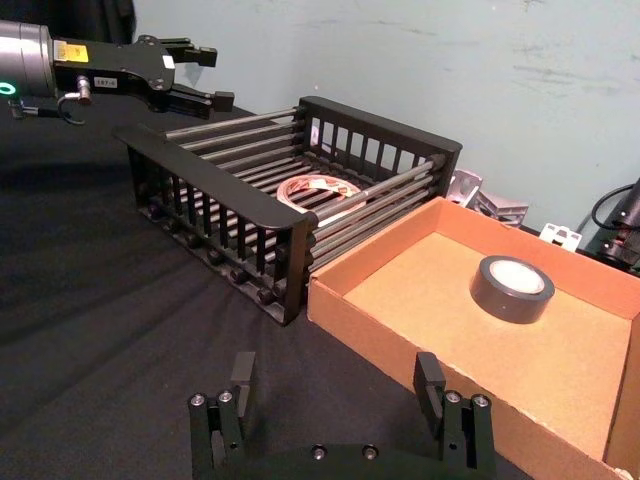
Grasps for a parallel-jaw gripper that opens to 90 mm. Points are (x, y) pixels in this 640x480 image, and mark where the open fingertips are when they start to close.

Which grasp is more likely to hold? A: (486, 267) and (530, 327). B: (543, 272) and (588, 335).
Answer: A

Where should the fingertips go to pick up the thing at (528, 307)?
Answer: [[460, 275], [558, 316]]

